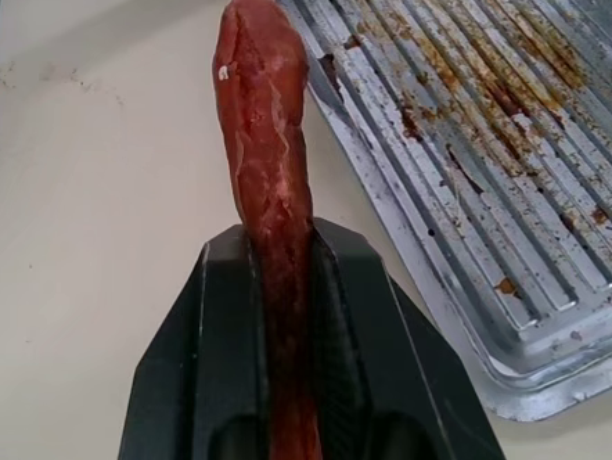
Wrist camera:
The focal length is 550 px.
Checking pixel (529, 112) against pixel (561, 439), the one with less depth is pixel (561, 439).
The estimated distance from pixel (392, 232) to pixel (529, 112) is 0.068 m.
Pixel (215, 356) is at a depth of 0.063 m.
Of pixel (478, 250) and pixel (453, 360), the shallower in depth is pixel (453, 360).
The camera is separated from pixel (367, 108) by 0.189 m.
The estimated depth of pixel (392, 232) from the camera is 0.168 m.
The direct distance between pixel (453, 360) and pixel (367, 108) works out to 0.135 m.
